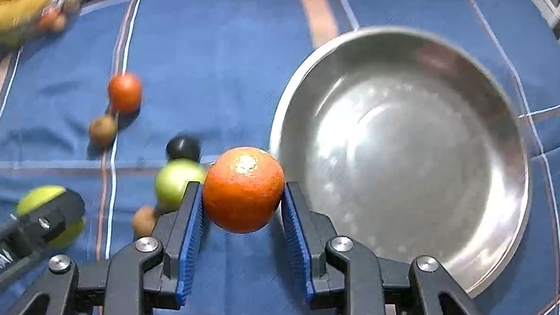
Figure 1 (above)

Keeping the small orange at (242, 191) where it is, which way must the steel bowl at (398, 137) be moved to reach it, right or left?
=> left
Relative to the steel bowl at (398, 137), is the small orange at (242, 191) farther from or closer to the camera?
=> closer
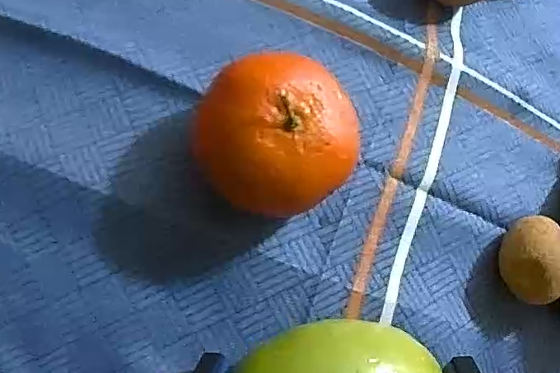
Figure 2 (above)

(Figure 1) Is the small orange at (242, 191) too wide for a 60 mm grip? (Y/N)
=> N
